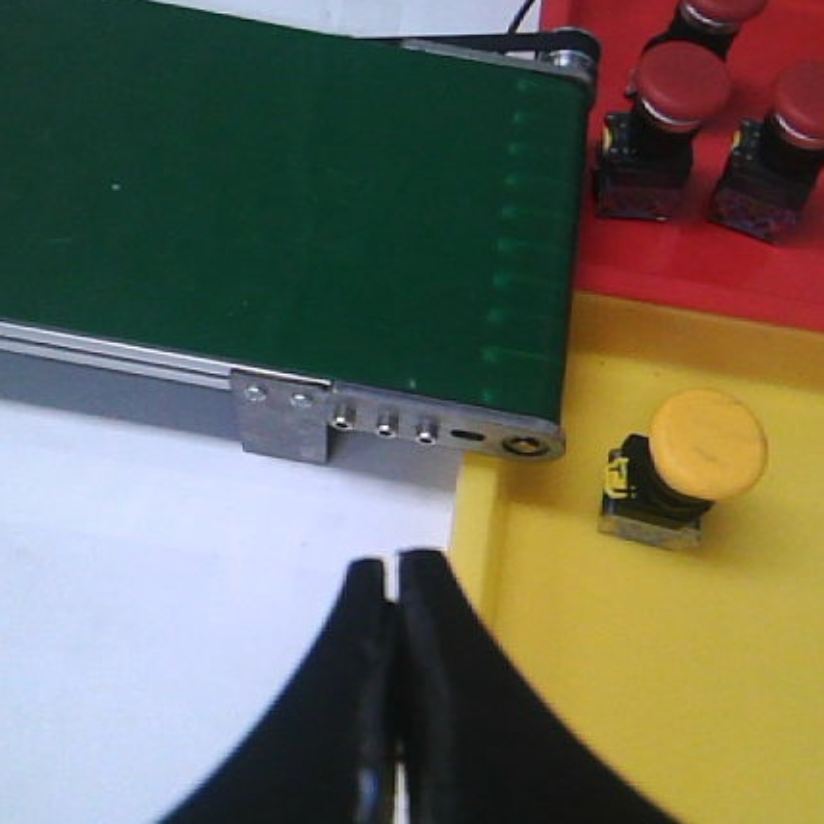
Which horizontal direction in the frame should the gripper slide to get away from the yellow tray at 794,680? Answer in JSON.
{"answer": "left"}

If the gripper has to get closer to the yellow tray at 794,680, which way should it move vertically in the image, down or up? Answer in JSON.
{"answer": "down"}

